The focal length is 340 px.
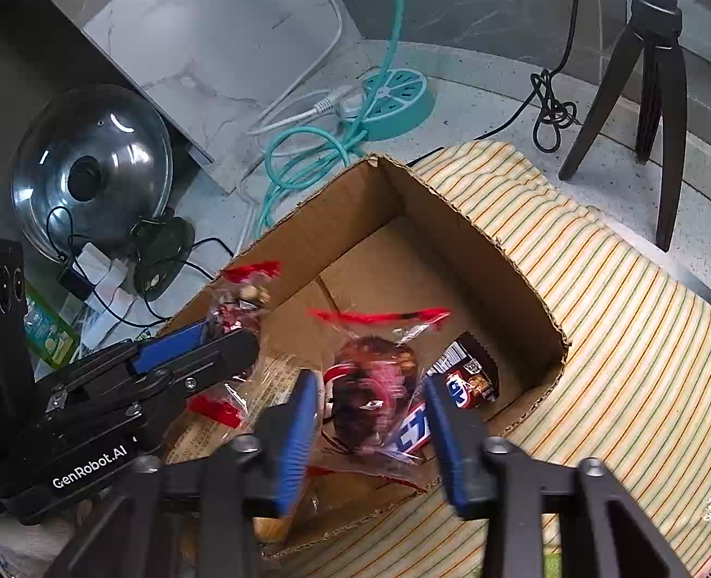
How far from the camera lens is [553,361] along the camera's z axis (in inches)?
5.14

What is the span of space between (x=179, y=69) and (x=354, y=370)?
0.400 meters

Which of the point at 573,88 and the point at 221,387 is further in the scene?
the point at 573,88

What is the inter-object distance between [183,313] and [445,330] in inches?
7.17

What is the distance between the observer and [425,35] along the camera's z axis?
331 mm

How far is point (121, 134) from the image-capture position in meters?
0.410

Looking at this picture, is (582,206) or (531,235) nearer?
(531,235)

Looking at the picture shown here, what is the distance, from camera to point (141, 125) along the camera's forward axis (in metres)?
0.427

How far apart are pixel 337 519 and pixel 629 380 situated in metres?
0.181

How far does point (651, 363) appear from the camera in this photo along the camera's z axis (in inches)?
5.42

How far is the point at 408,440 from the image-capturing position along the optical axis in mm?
133

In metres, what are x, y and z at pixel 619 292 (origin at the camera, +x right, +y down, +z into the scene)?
(0.166, 0.001, 0.164)

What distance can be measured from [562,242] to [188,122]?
0.426 meters

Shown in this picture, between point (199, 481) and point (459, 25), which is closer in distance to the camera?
point (199, 481)

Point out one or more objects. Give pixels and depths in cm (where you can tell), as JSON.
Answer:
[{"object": "dark cake", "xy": [372, 387], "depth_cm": 14.0}, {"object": "yellow striped cloth", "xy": [656, 365]}, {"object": "steel pot lid", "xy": [91, 174], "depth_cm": 36.2}, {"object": "open cardboard box", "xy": [481, 255], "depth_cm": 16.0}, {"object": "small black tripod", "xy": [651, 97]}]

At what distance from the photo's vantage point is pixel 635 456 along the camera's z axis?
0.121 m

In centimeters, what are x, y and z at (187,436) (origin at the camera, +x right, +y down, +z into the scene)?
(-10.1, 8.7, 16.8)

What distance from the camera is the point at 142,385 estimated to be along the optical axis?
0.347 ft
